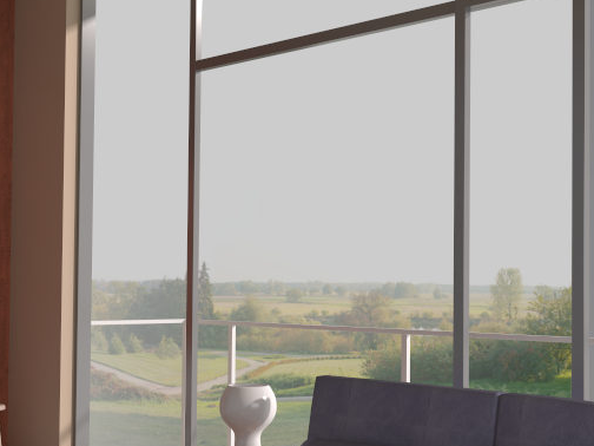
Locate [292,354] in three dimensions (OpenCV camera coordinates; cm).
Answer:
(-9, 288, 2282)

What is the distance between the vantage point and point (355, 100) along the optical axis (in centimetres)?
2325

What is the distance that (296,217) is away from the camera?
75.5 ft

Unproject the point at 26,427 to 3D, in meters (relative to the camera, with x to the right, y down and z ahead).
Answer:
(-1.57, 1.19, 6.07)

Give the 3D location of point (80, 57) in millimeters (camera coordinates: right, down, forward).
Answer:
(-1225, -937, 5989)

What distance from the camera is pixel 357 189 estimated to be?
75.9 ft

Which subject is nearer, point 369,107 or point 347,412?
point 347,412

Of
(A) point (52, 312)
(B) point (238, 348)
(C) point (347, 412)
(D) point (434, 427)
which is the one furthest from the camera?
(B) point (238, 348)

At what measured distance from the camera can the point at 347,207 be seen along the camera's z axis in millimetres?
23096

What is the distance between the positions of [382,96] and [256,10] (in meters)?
3.36

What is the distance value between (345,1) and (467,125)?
19861mm

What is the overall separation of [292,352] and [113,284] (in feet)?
13.6

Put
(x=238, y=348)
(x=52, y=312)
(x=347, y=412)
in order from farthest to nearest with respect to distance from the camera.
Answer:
(x=238, y=348), (x=52, y=312), (x=347, y=412)

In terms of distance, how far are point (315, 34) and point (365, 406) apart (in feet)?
5.85

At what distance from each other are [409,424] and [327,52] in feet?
66.3

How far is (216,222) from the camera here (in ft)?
75.0

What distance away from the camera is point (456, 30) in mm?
4062

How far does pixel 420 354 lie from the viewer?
23031mm

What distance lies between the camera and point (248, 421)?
3.99 metres

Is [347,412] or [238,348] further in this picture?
[238,348]

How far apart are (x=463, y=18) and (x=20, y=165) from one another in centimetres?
321

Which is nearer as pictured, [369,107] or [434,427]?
[434,427]

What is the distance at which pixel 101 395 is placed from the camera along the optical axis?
73.7 feet
